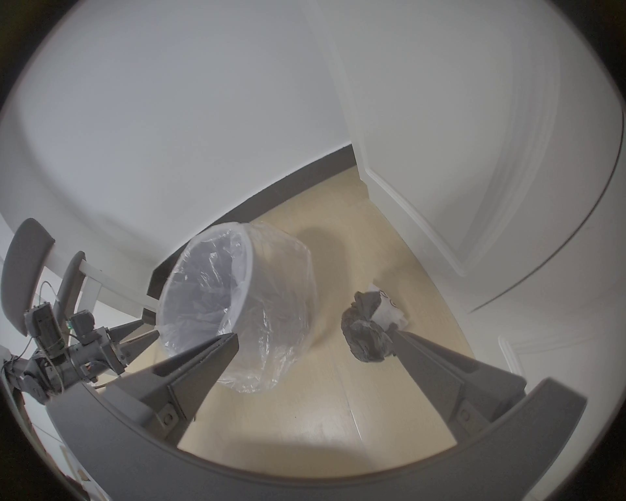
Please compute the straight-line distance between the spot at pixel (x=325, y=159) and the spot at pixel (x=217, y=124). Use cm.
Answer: about 37.4 centimetres
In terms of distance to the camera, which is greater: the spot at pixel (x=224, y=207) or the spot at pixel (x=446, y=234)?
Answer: the spot at pixel (x=224, y=207)
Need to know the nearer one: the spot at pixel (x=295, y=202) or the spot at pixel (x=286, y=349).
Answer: the spot at pixel (x=286, y=349)
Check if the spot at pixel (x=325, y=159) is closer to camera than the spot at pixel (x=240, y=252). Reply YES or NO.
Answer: NO
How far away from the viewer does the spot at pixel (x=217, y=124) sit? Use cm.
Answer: about 38.0 centimetres
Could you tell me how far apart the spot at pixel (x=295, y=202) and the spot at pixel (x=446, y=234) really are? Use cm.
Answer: about 53.3 centimetres
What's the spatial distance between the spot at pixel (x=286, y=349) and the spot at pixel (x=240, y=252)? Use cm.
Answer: about 14.6 centimetres
